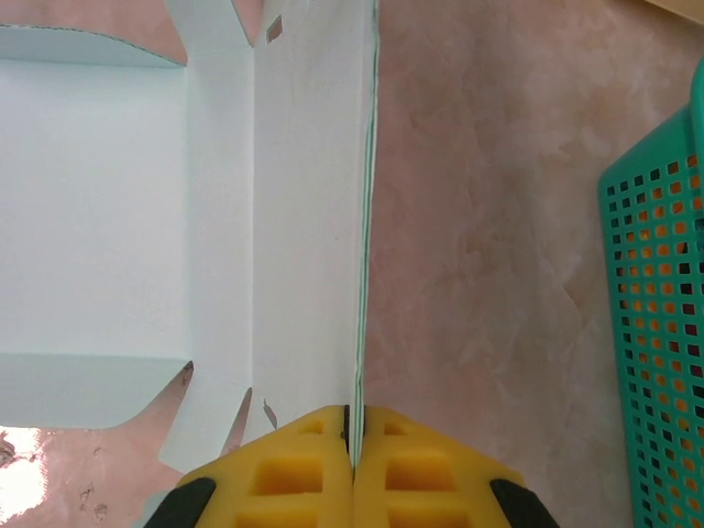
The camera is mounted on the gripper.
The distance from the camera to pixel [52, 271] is 20.9 centimeters.
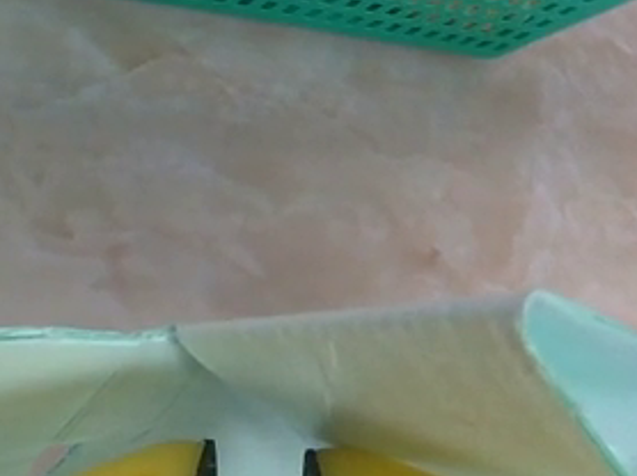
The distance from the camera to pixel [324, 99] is 37.7 centimeters.
